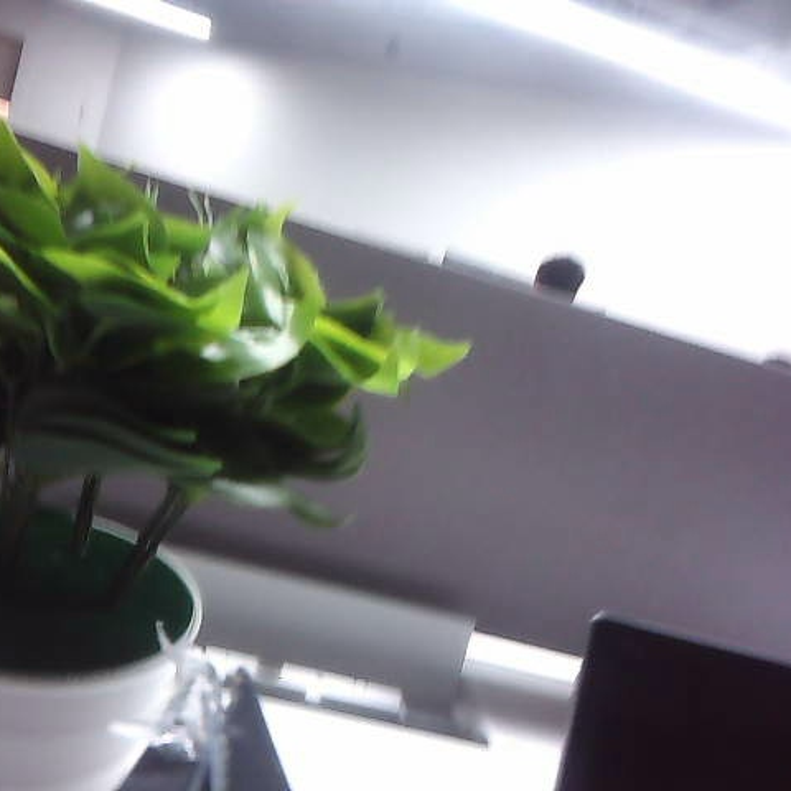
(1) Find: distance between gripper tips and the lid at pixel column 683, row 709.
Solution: approx 25.9 cm
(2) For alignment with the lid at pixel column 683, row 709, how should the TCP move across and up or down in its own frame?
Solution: 15.6 cm to the right, then 16.2 cm down
